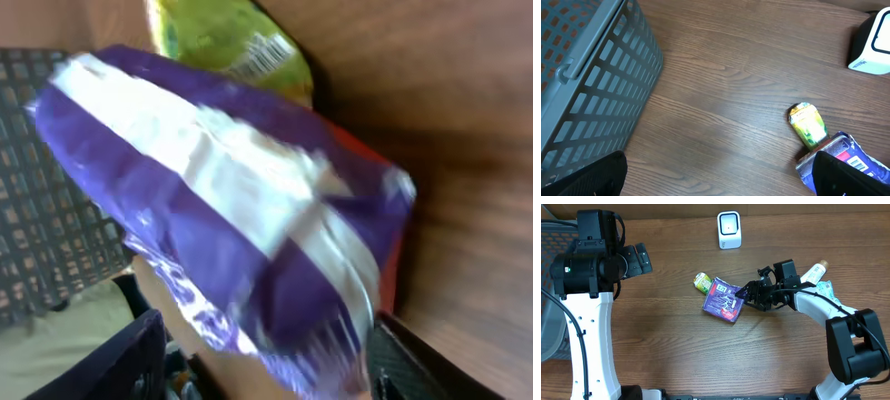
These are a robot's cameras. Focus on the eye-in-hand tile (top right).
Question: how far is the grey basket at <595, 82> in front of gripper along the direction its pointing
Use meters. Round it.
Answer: roughly 0.14 m

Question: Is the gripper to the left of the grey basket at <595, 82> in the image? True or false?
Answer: false

